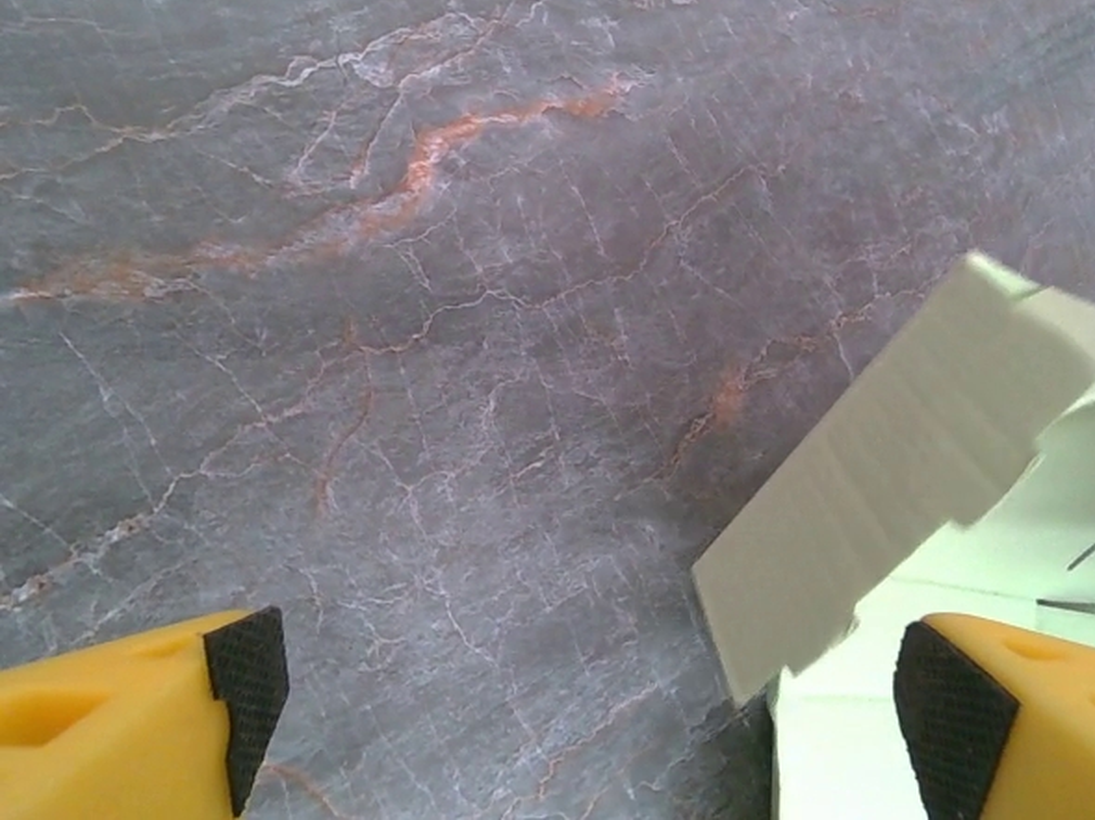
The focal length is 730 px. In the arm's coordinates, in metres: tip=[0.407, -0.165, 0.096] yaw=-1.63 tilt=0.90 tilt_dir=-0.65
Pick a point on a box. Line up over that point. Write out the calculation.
Box: pixel (999, 466)
Spot straight below the gripper: (382, 614)
Offset right in the picture ≈ 0.077 m
Offset up in the picture ≈ 0.027 m
Picture right, in the arm's axes = (cos(yaw), sin(yaw)) = (cos(-1.63), sin(-1.63)) = (-0.059, -0.998)
Picture up, in the arm's axes = (-sin(yaw), cos(yaw)) = (0.998, -0.059)
Move = offset right * picture right + offset up * picture up = 0.077 * (-0.059, -0.998) + 0.027 * (0.998, -0.059) = (0.022, -0.078) m
Goal = tip + move = (0.407, -0.165) + (0.022, -0.078) = (0.429, -0.243) m
Length of the move = sqrt(0.022^2 + (-0.078)^2) = 0.081 m
Lined up to begin with (within 0.02 m)? 0.081 >= 0.02, so no
